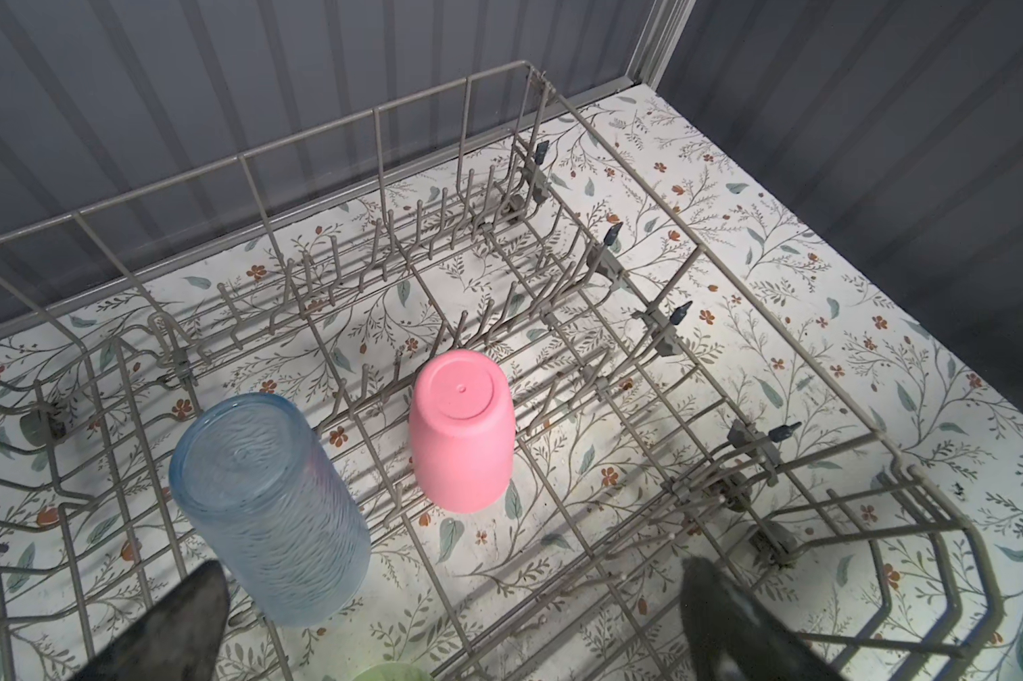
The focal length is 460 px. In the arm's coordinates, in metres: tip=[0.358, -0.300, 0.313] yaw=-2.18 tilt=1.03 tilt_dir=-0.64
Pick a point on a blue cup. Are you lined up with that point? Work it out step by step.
Blue cup: pixel (261, 495)
Spot straight below the gripper: (430, 621)
Error right in the picture: about -0.081 m
Error up in the picture: about 0.043 m
Picture right, in the arm's axes = (cos(yaw), sin(yaw)) = (cos(-2.18), sin(-2.18)) = (-0.572, -0.820)
Picture up, in the arm's axes = (-sin(yaw), cos(yaw)) = (0.820, -0.572)
Move = error right * picture right + error up * picture up = -0.081 * (-0.572, -0.820) + 0.043 * (0.820, -0.572) = (0.082, 0.042) m
New position = tip + move = (0.358, -0.300) + (0.082, 0.042) = (0.440, -0.258) m
Length of the move = sqrt(0.082^2 + 0.042^2) = 0.092 m
Lined up (within 0.02 m)? 0.092 >= 0.02, so no
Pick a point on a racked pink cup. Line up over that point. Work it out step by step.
Racked pink cup: pixel (464, 416)
Spot straight below the gripper: (430, 621)
Error right in the picture: about 0.015 m
Error up in the picture: about 0.095 m
Picture right, in the arm's axes = (cos(yaw), sin(yaw)) = (cos(-2.18), sin(-2.18)) = (-0.572, -0.820)
Picture up, in the arm's axes = (-sin(yaw), cos(yaw)) = (0.820, -0.572)
Move = error right * picture right + error up * picture up = 0.015 * (-0.572, -0.820) + 0.095 * (0.820, -0.572) = (0.069, -0.067) m
New position = tip + move = (0.358, -0.300) + (0.069, -0.067) = (0.427, -0.367) m
Length of the move = sqrt(0.069^2 + (-0.067)^2) = 0.096 m
Lined up to begin with (within 0.02 m)? 0.096 >= 0.02, so no
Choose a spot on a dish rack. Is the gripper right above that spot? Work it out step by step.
Dish rack: pixel (103, 394)
Spot straight below the gripper: (430, 621)
Error right in the picture: about -0.299 m
Error up in the picture: about 0.166 m
Picture right, in the arm's axes = (cos(yaw), sin(yaw)) = (cos(-2.18), sin(-2.18)) = (-0.572, -0.820)
Picture up, in the arm's axes = (-sin(yaw), cos(yaw)) = (0.820, -0.572)
Move = error right * picture right + error up * picture up = -0.299 * (-0.572, -0.820) + 0.166 * (0.820, -0.572) = (0.307, 0.150) m
New position = tip + move = (0.358, -0.300) + (0.307, 0.150) = (0.665, -0.150) m
Length of the move = sqrt(0.307^2 + 0.150^2) = 0.342 m
Lined up (within 0.02 m)? 0.342 >= 0.02, so no
